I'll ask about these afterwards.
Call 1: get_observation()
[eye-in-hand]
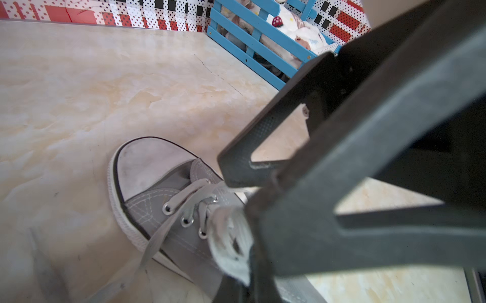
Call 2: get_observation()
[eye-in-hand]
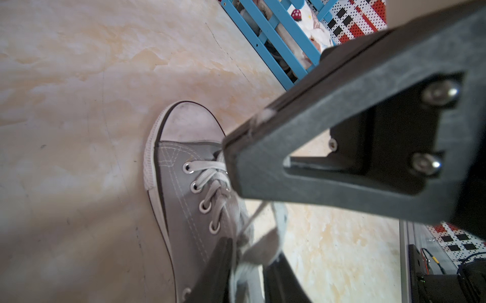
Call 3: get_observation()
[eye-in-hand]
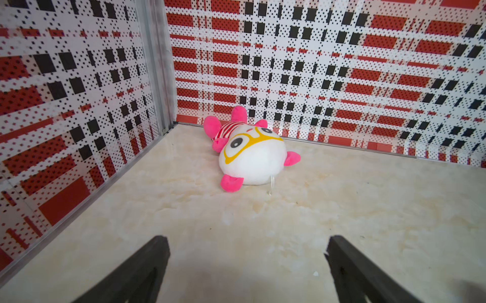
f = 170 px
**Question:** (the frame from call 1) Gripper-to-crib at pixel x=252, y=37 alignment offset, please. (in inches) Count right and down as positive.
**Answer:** (0.6, -5.0)

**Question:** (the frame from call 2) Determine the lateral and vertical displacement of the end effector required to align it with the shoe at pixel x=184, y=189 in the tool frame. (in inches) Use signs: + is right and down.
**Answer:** (-1.8, -0.2)

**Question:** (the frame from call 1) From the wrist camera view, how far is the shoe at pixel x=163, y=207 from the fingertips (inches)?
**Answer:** 2.9

